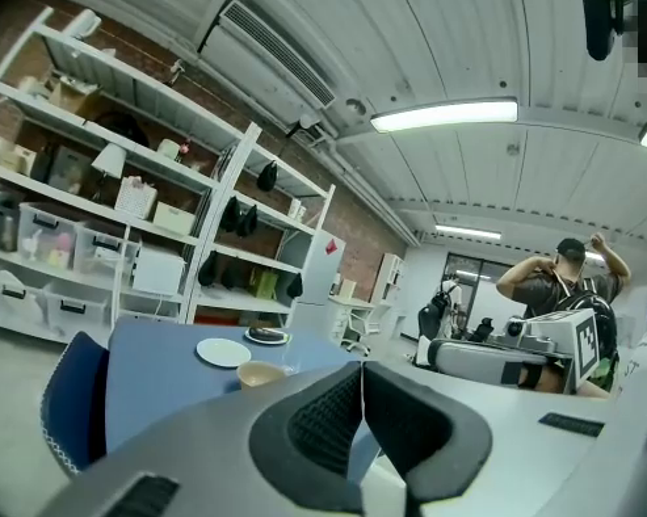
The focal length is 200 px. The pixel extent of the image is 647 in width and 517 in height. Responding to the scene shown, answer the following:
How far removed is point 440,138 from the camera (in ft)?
5.85

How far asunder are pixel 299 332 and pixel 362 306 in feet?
7.86

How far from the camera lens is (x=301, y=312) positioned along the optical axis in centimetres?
216.8

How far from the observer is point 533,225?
1.97 meters

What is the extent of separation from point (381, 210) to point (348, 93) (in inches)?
84.64

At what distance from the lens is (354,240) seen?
11.634 ft

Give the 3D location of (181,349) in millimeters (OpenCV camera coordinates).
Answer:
(-380, 232, 450)

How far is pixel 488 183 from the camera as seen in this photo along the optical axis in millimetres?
2015

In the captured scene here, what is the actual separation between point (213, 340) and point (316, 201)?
97.30 inches

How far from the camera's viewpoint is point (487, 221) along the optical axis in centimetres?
258.8

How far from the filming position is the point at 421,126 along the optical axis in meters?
1.34

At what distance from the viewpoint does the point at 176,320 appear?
121.2 cm

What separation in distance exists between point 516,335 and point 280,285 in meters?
2.17

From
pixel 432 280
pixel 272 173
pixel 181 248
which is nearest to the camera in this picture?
pixel 272 173

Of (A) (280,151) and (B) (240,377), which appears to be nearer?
(B) (240,377)

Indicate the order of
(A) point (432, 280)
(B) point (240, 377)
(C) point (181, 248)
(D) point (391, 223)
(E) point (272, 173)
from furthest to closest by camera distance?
(A) point (432, 280), (D) point (391, 223), (C) point (181, 248), (E) point (272, 173), (B) point (240, 377)

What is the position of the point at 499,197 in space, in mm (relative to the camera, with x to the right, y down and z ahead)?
(2525, -938, 2151)

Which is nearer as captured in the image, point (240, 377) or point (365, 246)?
point (240, 377)

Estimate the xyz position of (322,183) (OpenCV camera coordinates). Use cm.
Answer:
(-3.7, -108.9, 278.3)

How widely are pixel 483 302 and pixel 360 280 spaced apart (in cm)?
314.5

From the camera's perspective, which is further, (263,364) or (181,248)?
(181,248)

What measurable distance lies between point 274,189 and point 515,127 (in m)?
2.61

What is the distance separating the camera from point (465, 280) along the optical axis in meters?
4.16
